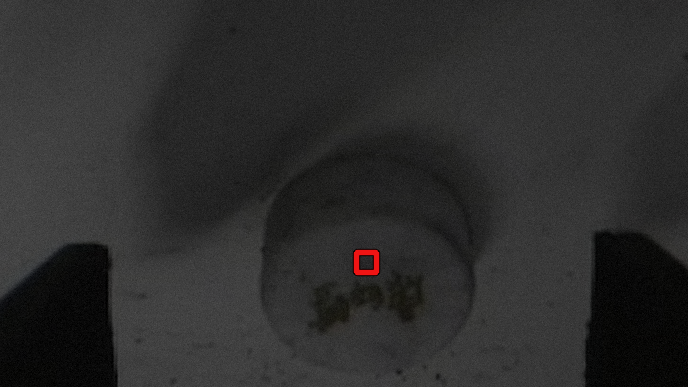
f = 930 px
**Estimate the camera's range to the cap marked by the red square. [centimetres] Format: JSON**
{"result_cm": 11.8}

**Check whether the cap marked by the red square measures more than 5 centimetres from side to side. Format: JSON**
{"result": false}

